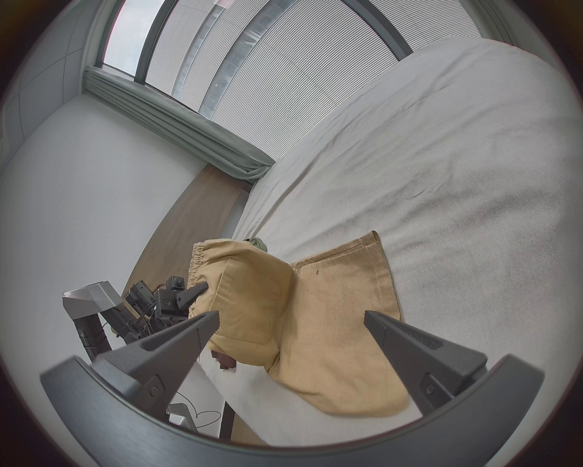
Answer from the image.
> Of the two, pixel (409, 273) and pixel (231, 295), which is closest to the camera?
Pixel (409, 273) is the nearer one.
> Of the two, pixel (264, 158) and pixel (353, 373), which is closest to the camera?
Pixel (353, 373) is the nearer one.
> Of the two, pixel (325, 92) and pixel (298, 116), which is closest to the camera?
Pixel (325, 92) is the nearer one.
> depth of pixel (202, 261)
Roughly 24.8 cm from the viewpoint.
